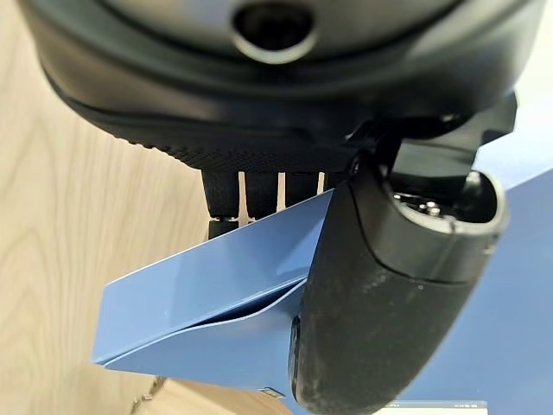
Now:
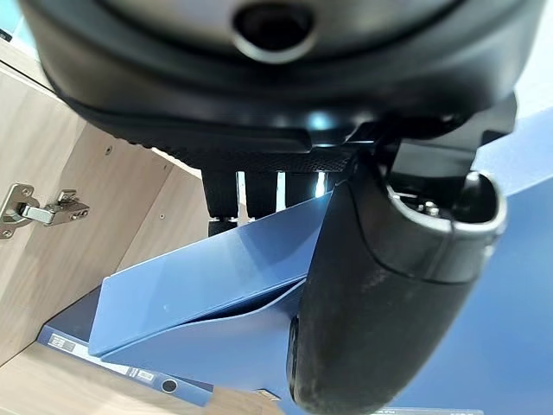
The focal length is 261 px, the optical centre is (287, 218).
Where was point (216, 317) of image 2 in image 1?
moved
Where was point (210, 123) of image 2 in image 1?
on the gripper
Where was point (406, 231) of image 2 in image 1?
on the gripper
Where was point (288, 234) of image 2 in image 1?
moved
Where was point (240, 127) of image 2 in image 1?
on the gripper
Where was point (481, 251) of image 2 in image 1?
on the gripper
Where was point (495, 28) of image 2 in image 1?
on the gripper
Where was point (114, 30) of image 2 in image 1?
on the gripper
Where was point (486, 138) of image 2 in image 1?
on the gripper
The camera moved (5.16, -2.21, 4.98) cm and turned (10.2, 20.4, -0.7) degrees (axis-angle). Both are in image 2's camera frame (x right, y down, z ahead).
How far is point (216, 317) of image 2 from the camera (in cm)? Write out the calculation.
In image 1: it moved, so can't triangulate
Estimated depth ≈ 11.2 cm
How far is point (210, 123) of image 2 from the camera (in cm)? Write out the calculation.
In image 1: it moves with the camera, so can't triangulate
Estimated depth ≈ 5.8 cm
